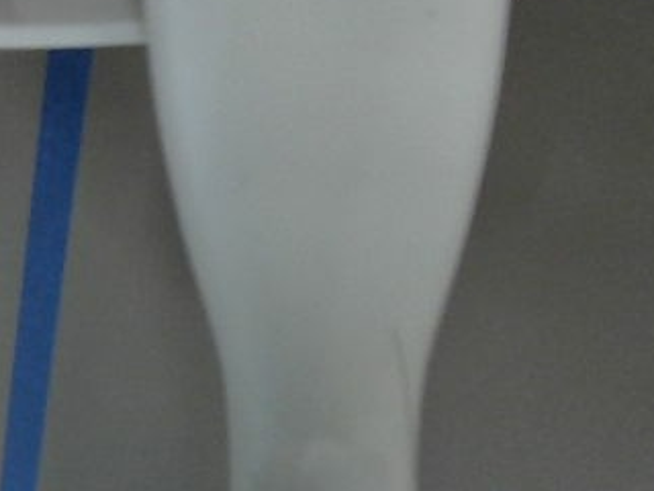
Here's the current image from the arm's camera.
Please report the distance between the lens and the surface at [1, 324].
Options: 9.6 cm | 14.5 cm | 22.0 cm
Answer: 22.0 cm
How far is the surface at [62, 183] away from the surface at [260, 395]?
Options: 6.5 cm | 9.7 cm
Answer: 9.7 cm
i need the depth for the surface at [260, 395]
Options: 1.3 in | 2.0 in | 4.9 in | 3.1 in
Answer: 4.9 in
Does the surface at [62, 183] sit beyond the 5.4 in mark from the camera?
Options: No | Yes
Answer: Yes
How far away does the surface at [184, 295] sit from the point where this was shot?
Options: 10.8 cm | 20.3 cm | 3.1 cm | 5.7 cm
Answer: 20.3 cm
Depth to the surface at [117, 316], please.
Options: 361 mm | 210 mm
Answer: 210 mm
